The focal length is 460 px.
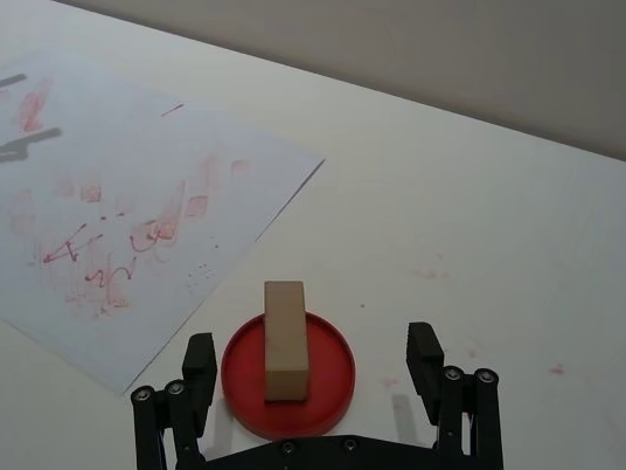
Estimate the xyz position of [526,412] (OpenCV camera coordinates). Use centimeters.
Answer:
(11.1, 9.2, 24.2)

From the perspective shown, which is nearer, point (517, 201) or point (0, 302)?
point (0, 302)

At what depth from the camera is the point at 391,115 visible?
371 mm

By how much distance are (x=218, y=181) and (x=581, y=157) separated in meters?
0.278

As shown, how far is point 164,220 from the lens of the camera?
297 mm

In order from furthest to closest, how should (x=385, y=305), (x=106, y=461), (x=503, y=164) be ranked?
1. (x=503, y=164)
2. (x=385, y=305)
3. (x=106, y=461)

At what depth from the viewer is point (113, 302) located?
262 mm

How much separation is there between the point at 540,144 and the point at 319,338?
24.4 cm

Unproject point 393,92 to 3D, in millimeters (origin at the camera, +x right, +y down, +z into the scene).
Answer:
(73, -130, 418)

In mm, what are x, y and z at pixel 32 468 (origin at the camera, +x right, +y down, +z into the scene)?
(-130, 108, 210)

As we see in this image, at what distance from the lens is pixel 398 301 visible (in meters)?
0.275

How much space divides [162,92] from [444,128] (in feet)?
0.758

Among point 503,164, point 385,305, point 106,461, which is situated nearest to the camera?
point 106,461

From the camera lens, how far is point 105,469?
21.2 centimetres

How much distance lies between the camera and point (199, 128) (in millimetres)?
349

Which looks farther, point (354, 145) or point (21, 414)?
point (354, 145)

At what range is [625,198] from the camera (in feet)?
1.105

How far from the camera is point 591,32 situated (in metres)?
0.326

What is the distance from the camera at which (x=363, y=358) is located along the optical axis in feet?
0.830

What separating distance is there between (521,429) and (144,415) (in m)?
0.190

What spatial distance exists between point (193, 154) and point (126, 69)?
130 millimetres

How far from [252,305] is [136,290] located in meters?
0.070
